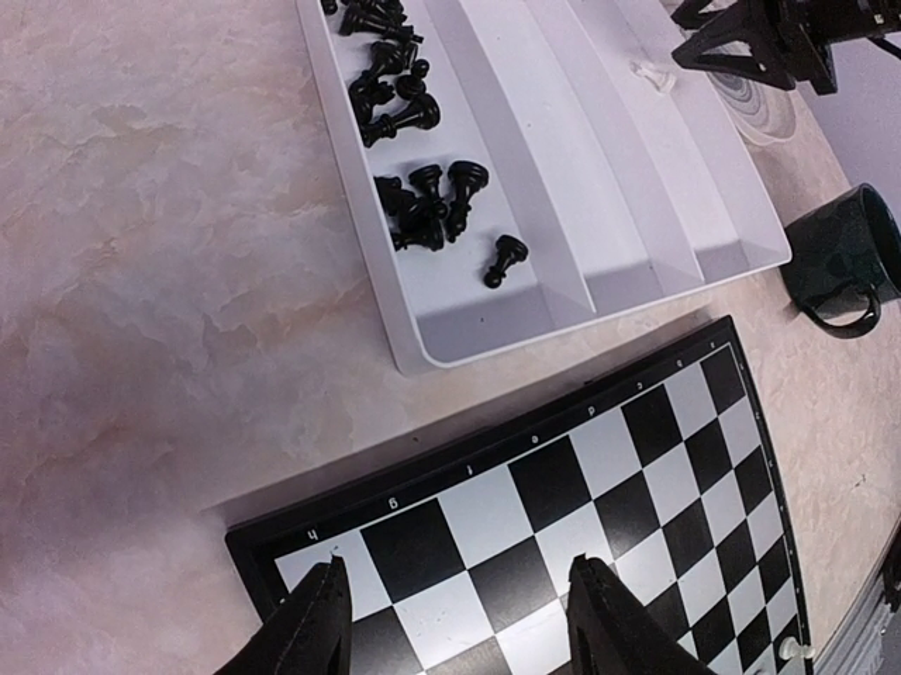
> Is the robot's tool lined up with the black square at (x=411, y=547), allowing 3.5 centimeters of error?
no
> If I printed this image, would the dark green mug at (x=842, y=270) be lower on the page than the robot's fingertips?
no
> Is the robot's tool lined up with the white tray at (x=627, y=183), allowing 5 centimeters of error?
no
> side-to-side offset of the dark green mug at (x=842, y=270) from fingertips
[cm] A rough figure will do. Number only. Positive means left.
-27
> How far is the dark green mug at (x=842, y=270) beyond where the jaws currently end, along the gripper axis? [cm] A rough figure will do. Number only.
20
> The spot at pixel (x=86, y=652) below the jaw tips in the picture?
yes
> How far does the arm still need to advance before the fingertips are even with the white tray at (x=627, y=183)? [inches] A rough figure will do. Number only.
8
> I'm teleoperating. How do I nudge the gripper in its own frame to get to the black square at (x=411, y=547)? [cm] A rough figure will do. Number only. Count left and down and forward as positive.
2, 6, 6
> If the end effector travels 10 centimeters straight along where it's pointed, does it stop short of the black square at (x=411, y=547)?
no
